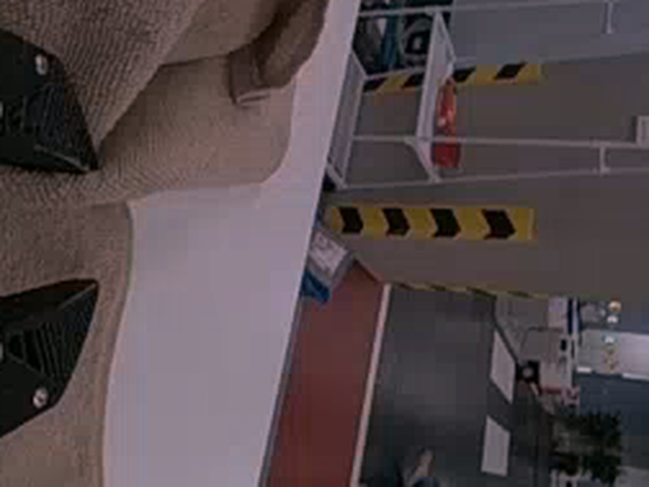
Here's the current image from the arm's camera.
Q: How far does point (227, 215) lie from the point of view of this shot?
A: 0.35m
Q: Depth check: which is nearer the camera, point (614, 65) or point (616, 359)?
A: Point (614, 65)
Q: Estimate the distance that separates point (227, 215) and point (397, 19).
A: 2.44m
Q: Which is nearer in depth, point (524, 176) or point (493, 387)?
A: Point (524, 176)
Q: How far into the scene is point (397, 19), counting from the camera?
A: 2.54m
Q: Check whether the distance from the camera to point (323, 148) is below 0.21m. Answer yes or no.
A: No
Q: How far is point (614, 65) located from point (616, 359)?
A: 11.63m
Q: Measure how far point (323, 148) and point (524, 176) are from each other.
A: 1.61m
